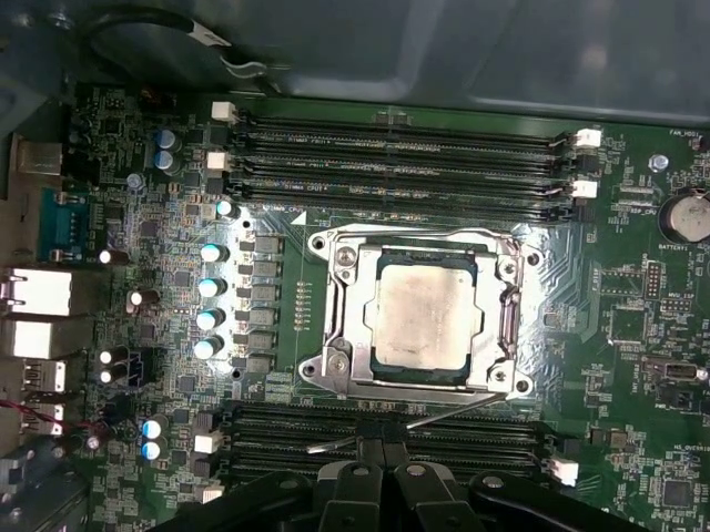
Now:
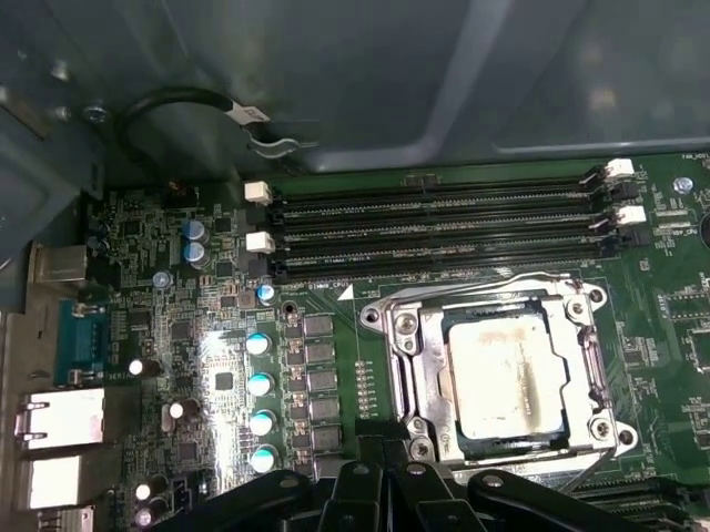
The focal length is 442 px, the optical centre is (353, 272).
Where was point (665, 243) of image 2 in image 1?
[619, 219]
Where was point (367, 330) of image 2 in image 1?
[312, 256]
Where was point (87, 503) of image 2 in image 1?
[59, 359]
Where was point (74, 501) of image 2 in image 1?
[47, 356]
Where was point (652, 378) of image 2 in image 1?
[564, 341]
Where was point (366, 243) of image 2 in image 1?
[325, 174]
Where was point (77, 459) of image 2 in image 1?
[49, 326]
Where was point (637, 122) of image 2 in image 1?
[617, 93]
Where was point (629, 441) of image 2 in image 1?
[524, 389]
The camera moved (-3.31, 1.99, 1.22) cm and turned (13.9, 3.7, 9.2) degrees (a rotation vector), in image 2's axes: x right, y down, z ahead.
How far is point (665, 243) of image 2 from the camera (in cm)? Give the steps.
In image 1: (619, 219)
Lens distortion: small
Corrected for the turn = (619, 219) rotated by (-13.9, -3.7, -9.2) degrees = (576, 288)
Shift in x = 576 − 665 = -89 px
Pixels from centre = 576 − 353 = 223 px
Depth = (focal length × move right − pixels from centre × move ahead) / shift = (442 × (-3.31) − 223 × 1.22) / (-89) = (-1463.02 − 272.06) / (-89) = -1735.08 / (-89) = 19.5 cm
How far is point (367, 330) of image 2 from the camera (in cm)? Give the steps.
In image 1: (312, 256)
Lens distortion: small
Corrected for the turn = (312, 256) rotated by (-13.9, -3.7, -9.2) degrees = (288, 374)
Shift in x = 288 − 367 = -79 px
Pixels from centre = 288 − 353 = -65 px
Depth = (focal length × move right − pixels from centre × move ahead) / shift = (442 × (-3.31) − (-65) × 1.22) / (-79) = (-1463.02 − (-79.3)) / (-79) = -1383.72 / (-79) = 17.5 cm
